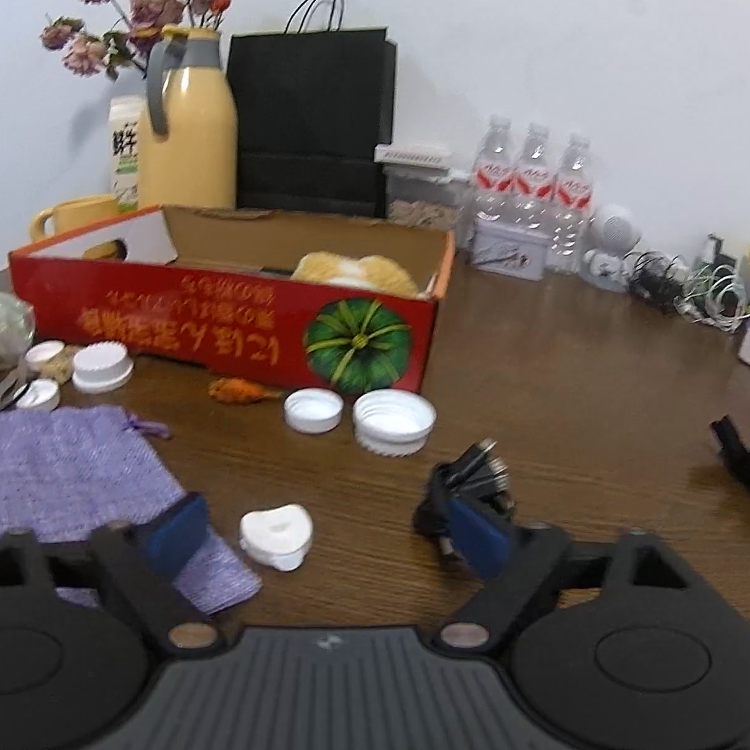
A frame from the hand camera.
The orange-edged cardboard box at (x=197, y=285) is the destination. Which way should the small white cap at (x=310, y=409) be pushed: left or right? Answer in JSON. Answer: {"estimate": "left"}
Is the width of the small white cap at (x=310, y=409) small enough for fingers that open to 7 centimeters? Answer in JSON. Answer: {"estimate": true}
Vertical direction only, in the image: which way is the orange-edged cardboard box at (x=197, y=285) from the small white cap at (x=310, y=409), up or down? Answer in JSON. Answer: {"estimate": "up"}
